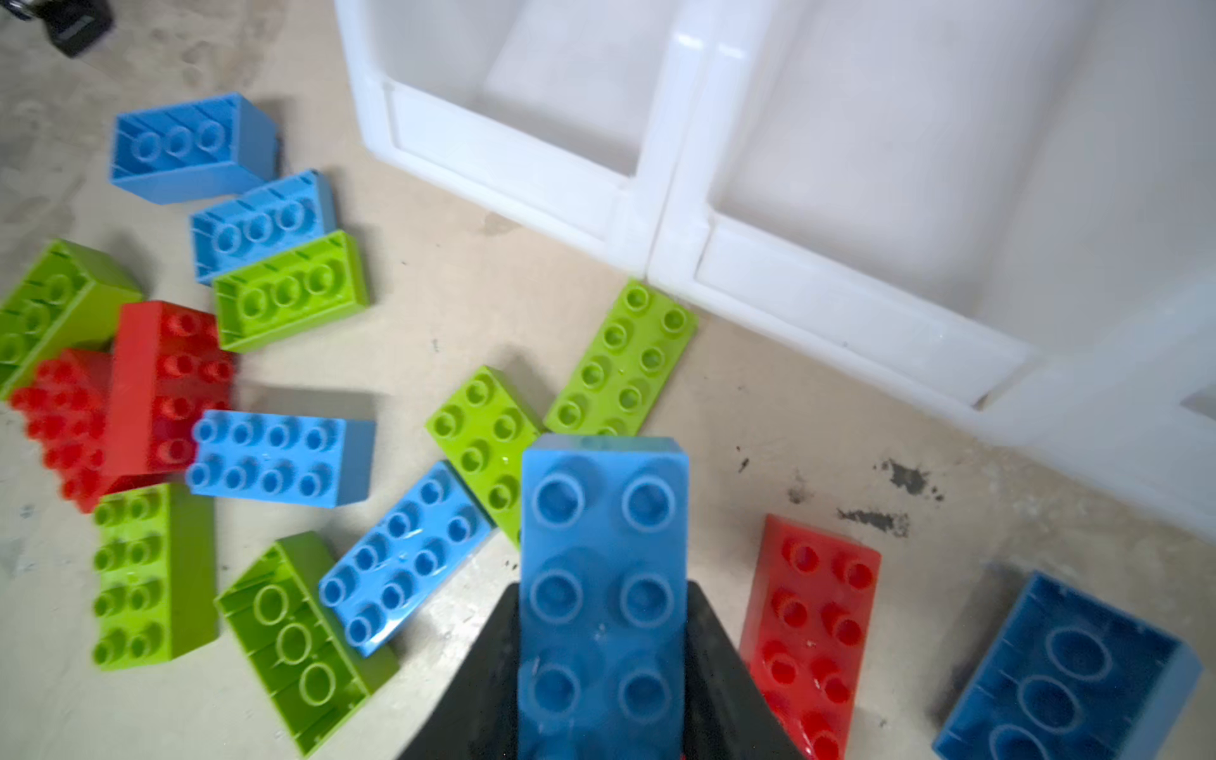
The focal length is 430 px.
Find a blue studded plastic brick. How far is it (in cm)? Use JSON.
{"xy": [605, 489], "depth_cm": 7.9}
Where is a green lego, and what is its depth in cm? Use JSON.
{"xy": [301, 289], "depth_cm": 18.4}
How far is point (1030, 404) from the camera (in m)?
0.12
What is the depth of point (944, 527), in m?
0.15
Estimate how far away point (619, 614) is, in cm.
7.8
